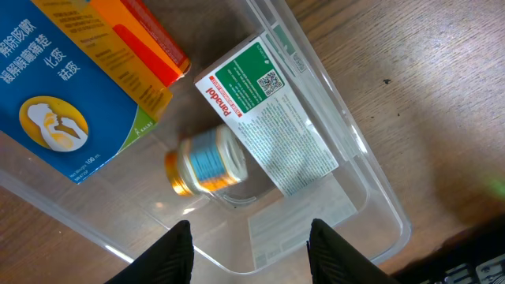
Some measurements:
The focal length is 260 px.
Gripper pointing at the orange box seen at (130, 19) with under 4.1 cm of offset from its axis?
nope
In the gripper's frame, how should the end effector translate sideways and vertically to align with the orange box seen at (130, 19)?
6.5 cm left; 7.2 cm up
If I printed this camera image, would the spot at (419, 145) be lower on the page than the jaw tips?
nope
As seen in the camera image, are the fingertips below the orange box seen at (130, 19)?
yep
